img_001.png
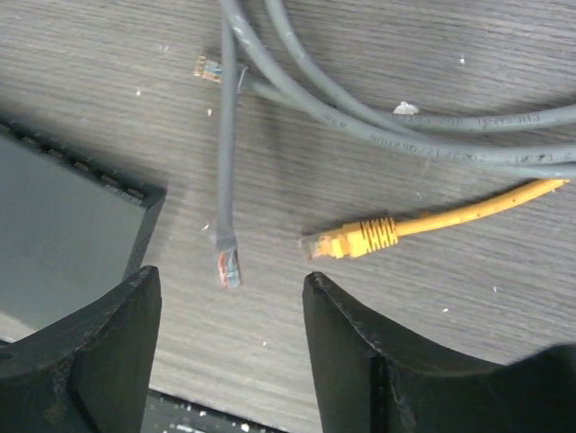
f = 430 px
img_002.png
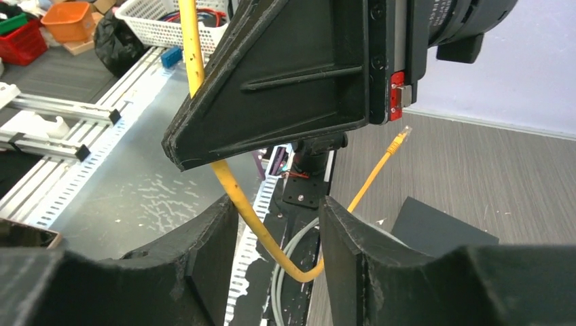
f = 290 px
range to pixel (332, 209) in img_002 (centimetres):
12
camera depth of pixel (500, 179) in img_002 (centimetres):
59
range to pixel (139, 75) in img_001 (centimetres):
19
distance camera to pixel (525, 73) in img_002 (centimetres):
65
